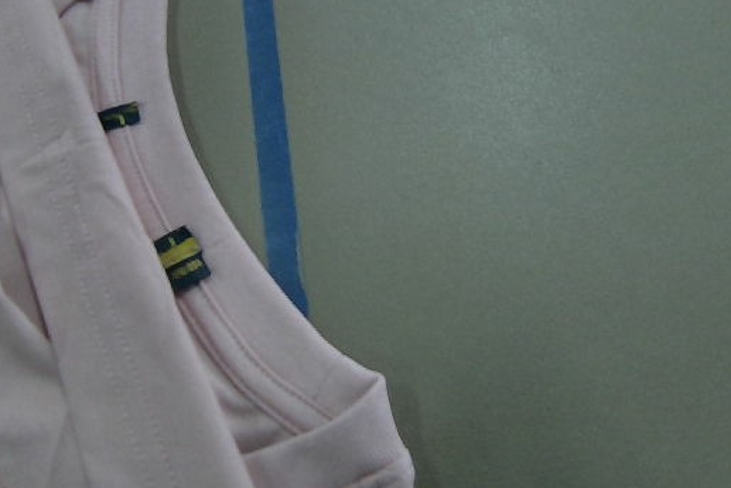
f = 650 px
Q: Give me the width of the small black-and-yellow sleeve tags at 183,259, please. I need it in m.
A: Somewhere near 0.012 metres.
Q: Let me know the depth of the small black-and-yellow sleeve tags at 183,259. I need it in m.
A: The depth is 0.187 metres.
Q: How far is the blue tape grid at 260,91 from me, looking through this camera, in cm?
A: I'd say 20.5 centimetres.
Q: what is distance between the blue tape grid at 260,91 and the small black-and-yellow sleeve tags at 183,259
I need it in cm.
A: Roughly 5.8 centimetres.
